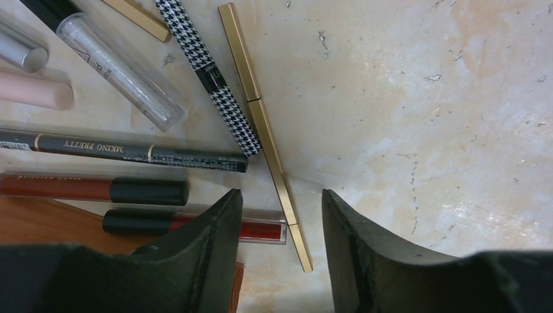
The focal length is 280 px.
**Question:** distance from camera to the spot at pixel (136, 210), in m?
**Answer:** 0.163 metres

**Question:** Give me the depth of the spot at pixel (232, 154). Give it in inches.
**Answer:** 5.7 inches

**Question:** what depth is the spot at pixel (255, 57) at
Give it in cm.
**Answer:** 12.5 centimetres

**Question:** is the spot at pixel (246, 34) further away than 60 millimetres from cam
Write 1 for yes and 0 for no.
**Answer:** 1

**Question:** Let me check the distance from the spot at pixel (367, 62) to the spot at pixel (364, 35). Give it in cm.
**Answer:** 1.2 centimetres

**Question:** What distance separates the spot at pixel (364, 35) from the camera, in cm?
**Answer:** 11.8 centimetres

